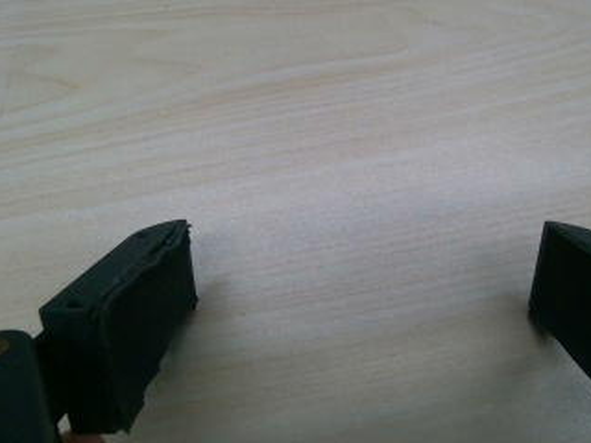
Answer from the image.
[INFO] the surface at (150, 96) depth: 6in
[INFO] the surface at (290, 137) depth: 5in
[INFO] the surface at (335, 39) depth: 6in
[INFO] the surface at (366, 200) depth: 5in
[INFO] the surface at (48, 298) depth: 5in
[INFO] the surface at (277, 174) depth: 5in
